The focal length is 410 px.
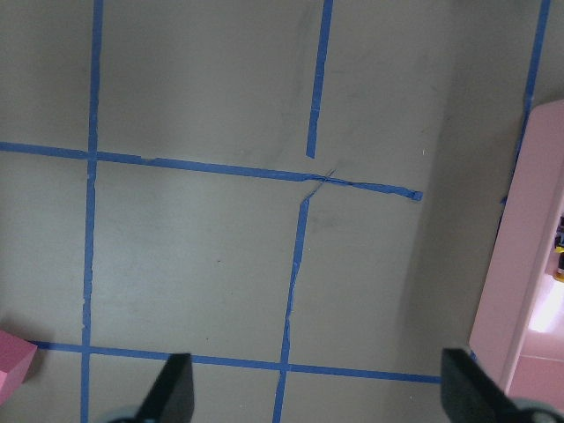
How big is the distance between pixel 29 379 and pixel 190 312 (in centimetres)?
22.1

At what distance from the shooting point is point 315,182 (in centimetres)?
46.9

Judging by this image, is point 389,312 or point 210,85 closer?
point 210,85

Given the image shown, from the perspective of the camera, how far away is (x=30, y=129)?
0.450 m

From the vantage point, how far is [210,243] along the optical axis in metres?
0.479

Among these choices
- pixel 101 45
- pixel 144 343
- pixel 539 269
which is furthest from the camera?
pixel 144 343

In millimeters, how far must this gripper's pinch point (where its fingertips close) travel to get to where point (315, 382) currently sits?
388

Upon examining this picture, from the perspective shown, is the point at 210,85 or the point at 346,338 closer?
the point at 210,85

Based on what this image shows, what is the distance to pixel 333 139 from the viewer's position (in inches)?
18.13

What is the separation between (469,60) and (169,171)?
35.4 cm

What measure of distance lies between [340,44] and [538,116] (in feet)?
0.748

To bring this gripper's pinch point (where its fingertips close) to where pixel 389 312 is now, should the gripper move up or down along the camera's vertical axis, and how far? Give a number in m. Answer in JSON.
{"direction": "down", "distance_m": 0.064}

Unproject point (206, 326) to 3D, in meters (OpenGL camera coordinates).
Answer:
(-0.093, -0.138, -0.497)

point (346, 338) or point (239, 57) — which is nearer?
point (239, 57)

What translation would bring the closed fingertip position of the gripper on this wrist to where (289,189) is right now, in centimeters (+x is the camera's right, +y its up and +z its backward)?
(-0.5, 8.5, -30.9)

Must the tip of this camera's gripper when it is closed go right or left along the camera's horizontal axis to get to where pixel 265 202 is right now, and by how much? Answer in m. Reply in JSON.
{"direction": "left", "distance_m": 0.032}

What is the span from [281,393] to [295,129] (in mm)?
328

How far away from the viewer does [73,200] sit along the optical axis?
0.466 meters

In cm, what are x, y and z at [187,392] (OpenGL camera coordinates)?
(-3.2, -6.1, -13.8)

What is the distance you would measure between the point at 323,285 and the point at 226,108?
0.766 ft

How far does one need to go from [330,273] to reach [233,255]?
11.6cm

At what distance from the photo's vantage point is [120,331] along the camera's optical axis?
19.53 inches

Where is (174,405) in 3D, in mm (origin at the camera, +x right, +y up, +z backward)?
(-33, -58, -123)

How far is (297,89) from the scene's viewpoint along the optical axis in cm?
45.0

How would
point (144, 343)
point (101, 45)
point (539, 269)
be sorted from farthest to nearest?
point (144, 343) → point (101, 45) → point (539, 269)

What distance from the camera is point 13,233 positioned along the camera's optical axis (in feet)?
1.547

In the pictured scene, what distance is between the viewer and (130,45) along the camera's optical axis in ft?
1.434
